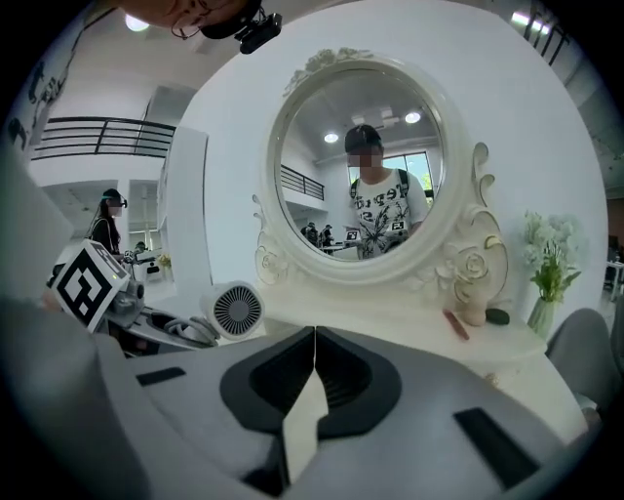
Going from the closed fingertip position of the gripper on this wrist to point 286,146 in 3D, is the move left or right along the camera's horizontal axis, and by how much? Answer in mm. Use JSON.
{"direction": "left", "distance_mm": 84}

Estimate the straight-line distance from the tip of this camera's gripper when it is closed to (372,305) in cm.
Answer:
24.8

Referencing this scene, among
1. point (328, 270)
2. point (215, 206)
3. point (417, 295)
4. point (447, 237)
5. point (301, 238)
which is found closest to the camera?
point (447, 237)

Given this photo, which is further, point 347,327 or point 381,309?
point 381,309

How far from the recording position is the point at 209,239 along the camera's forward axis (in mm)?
802

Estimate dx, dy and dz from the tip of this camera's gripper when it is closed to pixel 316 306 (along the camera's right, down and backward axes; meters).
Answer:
(0.014, 0.088, -0.262)

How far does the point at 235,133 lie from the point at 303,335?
85.5 cm

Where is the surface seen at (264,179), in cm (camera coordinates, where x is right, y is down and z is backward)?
(-15.1, -22.5, -41.7)

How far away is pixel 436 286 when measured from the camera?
0.232 meters

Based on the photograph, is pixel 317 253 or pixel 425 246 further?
pixel 317 253

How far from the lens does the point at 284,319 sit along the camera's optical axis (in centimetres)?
28.6

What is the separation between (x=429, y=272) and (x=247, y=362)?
31.1 cm

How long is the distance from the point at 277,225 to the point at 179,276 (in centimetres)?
83.3

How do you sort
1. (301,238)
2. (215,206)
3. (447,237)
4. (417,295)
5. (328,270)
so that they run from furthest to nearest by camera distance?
1. (215,206)
2. (301,238)
3. (328,270)
4. (417,295)
5. (447,237)

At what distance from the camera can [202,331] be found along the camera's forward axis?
13.1cm

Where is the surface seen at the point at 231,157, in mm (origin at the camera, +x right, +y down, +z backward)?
(-385, -442, -572)

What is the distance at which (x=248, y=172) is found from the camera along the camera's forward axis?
1.606 feet

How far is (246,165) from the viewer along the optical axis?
0.495m

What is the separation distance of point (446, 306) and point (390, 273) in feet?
0.442

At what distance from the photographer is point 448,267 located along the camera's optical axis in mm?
213

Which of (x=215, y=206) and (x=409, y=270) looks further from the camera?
(x=215, y=206)

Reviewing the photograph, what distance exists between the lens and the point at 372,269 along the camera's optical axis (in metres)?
0.283

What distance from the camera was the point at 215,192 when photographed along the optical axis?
689mm

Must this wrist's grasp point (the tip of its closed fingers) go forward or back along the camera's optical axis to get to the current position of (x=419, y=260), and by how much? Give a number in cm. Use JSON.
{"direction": "forward", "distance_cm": 13.3}

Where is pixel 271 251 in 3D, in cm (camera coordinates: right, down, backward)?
(-13.0, -0.1, -44.7)

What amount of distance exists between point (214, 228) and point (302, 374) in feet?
2.863

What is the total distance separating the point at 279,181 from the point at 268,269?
0.930ft
